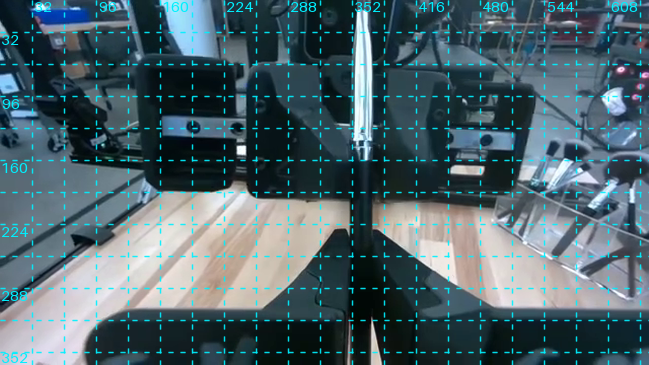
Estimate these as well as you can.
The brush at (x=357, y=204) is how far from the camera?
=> Roughly 0.09 m.
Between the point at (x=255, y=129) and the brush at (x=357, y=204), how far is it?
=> It comes to 0.07 m.
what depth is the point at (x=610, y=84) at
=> It's about 2.80 m away.
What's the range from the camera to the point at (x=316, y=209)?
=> 0.53 m.
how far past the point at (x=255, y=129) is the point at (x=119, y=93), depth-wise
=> The point at (x=119, y=93) is farther by 3.80 m.
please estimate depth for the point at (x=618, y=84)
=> Approximately 2.76 m.
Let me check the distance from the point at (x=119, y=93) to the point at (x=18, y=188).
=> 2.03 m
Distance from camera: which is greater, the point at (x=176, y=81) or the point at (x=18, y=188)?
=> That would be the point at (x=18, y=188).
